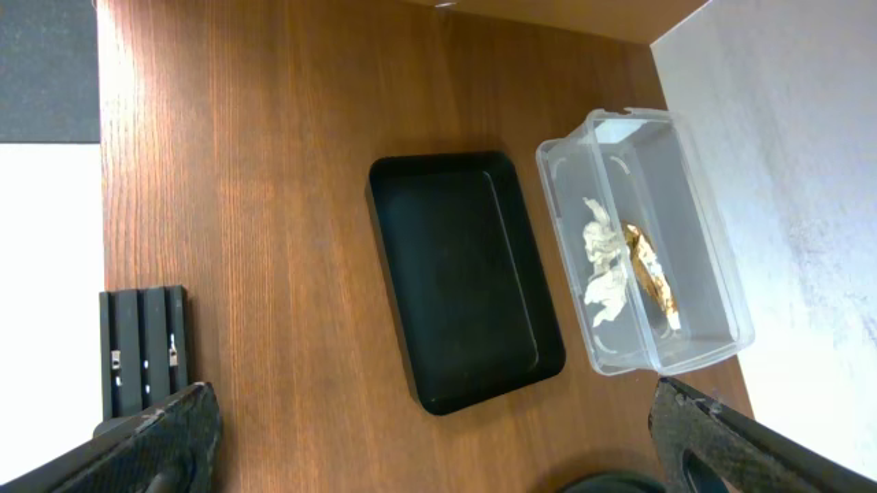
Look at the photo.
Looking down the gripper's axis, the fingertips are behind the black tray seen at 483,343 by 34.3 cm.
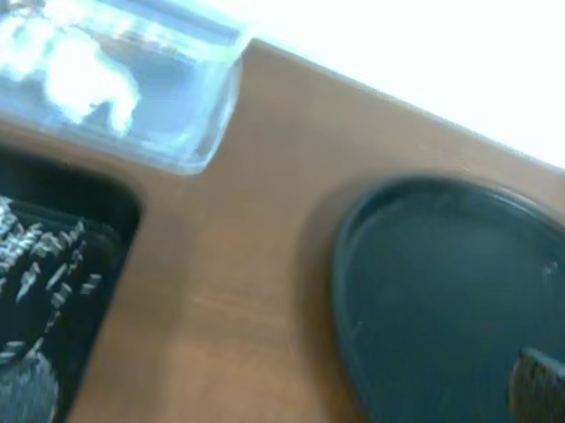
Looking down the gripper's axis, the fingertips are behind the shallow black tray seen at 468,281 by 24.8 cm.
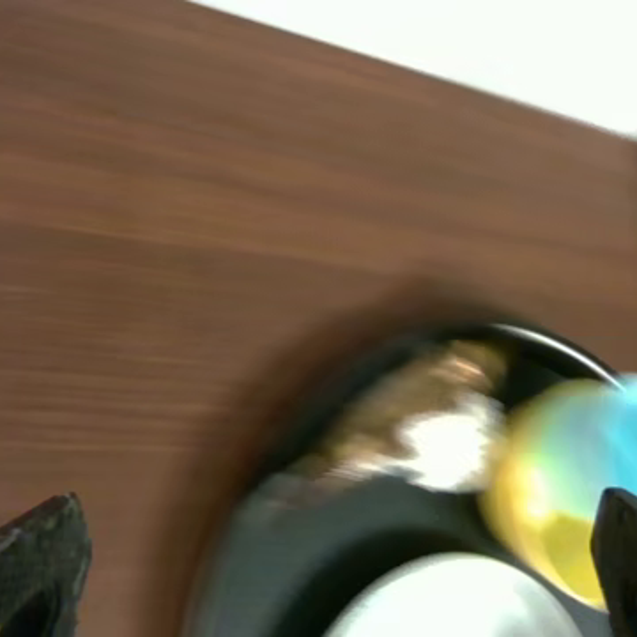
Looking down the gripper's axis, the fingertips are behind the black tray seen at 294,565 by 13.2 cm.
